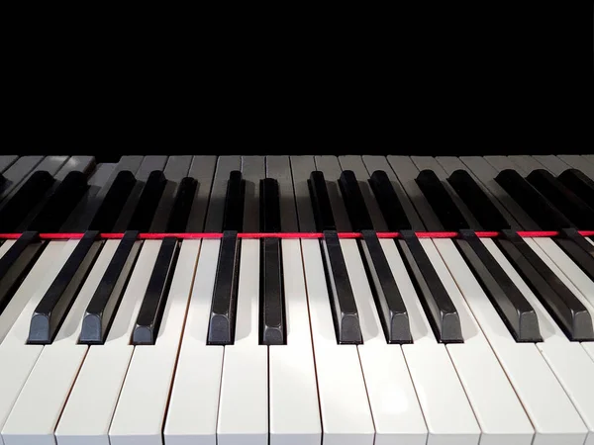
> Would you mind estimating how wide the white piano key seen at 530,369 is?
approximately 0.020 metres
> Compute the depth of the white piano key seen at 530,369 in camera coordinates.
approximately 0.454 metres
